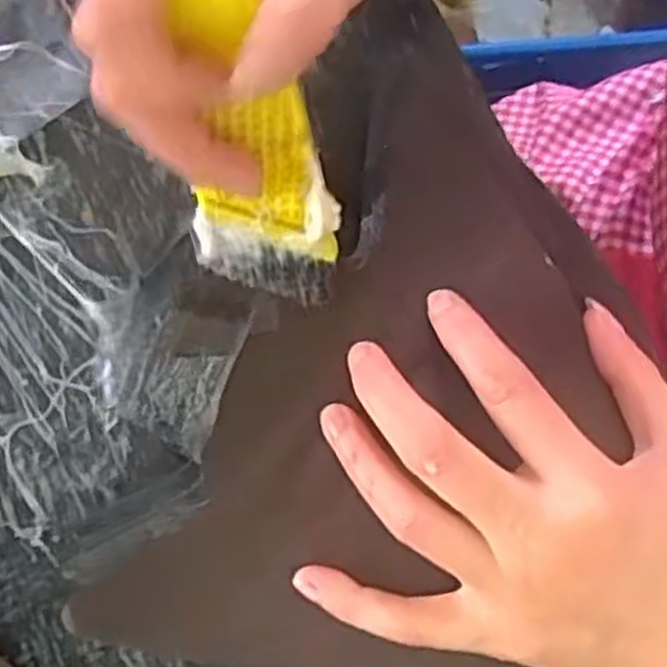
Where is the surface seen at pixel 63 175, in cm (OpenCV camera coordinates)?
(-11.4, -6.7, 36.0)

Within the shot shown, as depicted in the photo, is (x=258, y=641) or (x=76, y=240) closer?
(x=258, y=641)

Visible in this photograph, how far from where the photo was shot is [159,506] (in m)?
0.295

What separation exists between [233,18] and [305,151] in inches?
1.82

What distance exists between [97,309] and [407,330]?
105mm

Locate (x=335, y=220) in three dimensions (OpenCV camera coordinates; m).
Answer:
(0.001, -0.037, 0.272)

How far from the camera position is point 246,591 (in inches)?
11.15

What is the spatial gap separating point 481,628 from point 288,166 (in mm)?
154

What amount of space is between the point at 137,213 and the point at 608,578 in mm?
229

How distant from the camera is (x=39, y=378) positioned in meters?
0.348

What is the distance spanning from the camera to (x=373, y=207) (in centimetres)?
29.4

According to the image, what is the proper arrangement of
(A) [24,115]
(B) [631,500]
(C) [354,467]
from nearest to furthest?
(B) [631,500] < (C) [354,467] < (A) [24,115]

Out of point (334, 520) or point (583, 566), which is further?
point (334, 520)

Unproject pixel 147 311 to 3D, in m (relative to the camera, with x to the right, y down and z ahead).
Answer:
(-0.062, -0.007, 0.286)

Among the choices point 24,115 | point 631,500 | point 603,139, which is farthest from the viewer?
point 603,139

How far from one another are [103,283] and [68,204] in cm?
3.8

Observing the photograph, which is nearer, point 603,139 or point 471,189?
point 471,189

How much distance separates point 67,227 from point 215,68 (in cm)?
15.3

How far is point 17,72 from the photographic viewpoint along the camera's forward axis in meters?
0.346

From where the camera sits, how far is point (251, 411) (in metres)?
0.286

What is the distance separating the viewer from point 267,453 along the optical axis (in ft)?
0.943

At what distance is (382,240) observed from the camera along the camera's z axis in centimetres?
29.3

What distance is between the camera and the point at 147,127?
23.7 cm
